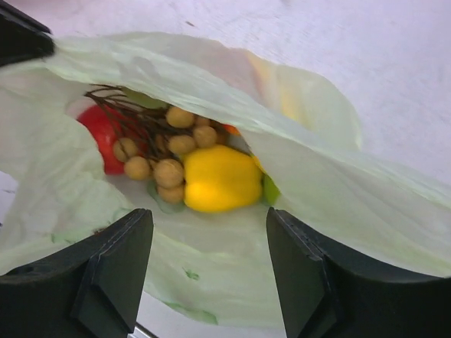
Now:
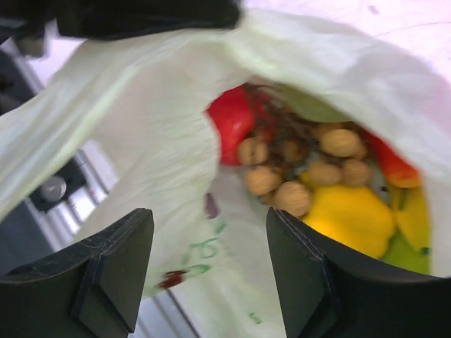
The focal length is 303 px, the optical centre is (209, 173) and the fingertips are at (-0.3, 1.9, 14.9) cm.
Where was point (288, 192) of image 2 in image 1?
[159, 167]
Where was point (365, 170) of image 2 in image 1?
[210, 130]
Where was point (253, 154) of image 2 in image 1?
[124, 149]
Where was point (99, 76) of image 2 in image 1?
out of view
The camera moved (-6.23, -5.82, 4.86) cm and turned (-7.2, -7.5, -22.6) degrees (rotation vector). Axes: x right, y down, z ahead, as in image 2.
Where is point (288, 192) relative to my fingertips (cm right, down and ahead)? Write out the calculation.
In image 1: (159, 167)
Lens distortion: small
With the camera's turn undone = (159, 167) rotated by (7.2, 7.5, 22.6) degrees = (211, 119)
Disparity in x = 211 - 288 = -77 px
Pixels from centre = 211 - 209 = 2 px
Depth = (focal length * move right - pixels from centre * move ahead) / disparity = (303 * (-6.23) - 2 * 4.86) / (-77) = (-1887.69 - 9.72) / (-77) = -1897.41 / (-77) = 24.6 cm
Right of the camera = (x - centre x) * depth / focal length = (288 - 209) * 24.6 / 303 = 6.4 cm
Down from the camera = (y - centre y) * depth / focal length = (192 - 173) * 24.6 / 303 = 1.5 cm
Offset = (right, down, depth) - fingertips = (6.4, 1.5, 24.6) - (-0.3, 1.9, 14.9) = (6.7, -0.4, 9.7) cm
Between the fingers? no
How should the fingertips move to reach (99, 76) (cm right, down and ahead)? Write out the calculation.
In image 1: out of view, so can't triangulate
Depth: about 13.9 cm
Right of the camera = (x - centre x) * depth / focal length = (99 - 209) * 13.9 / 303 = -5.0 cm
Down from the camera = (y - centre y) * depth / focal length = (76 - 173) * 13.9 / 303 = -4.4 cm
Offset = (right, down, depth) - fingertips = (-5.0, -4.4, 13.9) - (-0.3, 1.9, 14.9) = (-4.7, -6.3, -1.0) cm
Between the fingers? no
